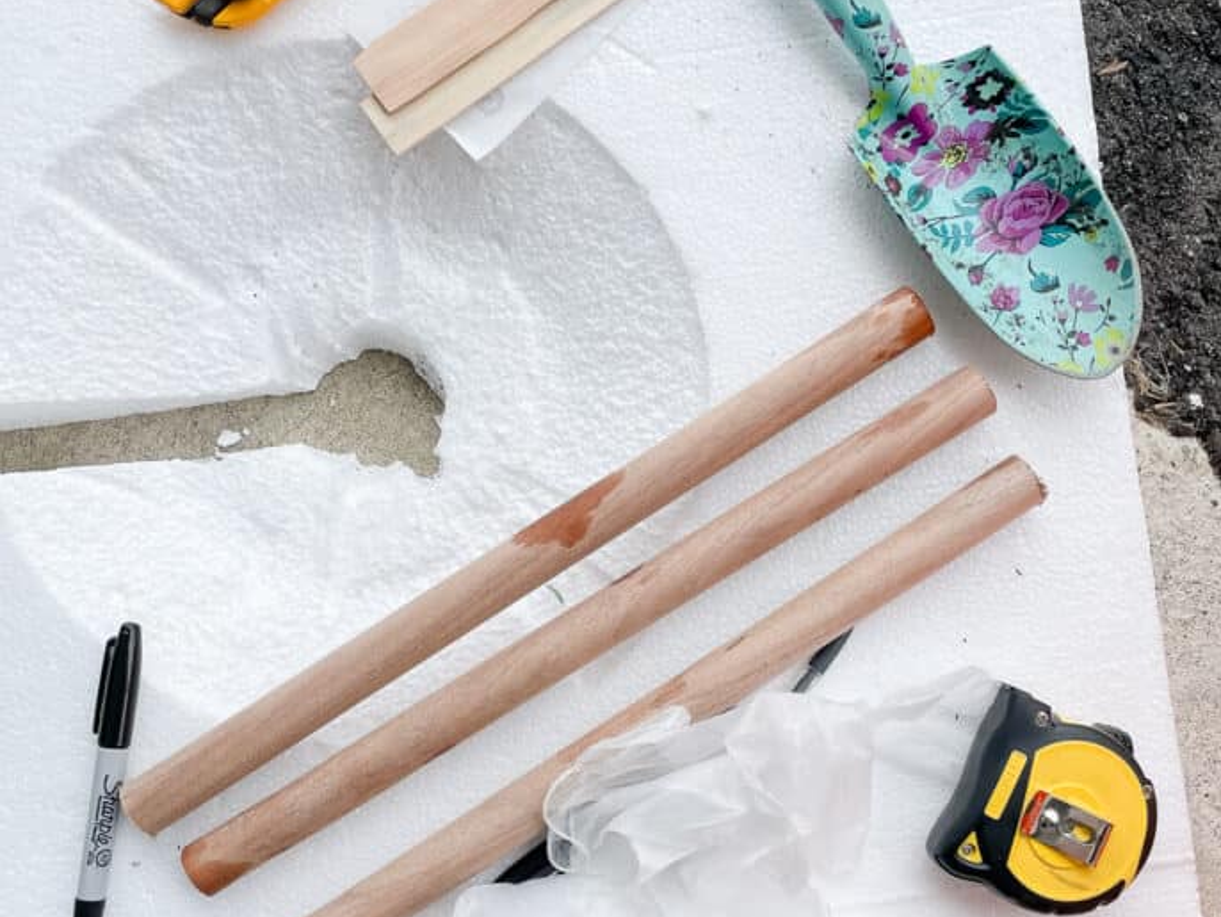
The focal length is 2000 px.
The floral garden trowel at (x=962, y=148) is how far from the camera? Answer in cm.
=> 82.8 cm from the camera.
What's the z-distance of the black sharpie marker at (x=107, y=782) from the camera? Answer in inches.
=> Looks like 31.5 in.
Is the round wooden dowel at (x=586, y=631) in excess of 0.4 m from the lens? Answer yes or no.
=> Yes.
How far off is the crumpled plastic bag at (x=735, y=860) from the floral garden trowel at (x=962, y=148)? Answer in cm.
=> Around 30.6 cm, point to point.
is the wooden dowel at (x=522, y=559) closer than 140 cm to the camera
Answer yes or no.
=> Yes.
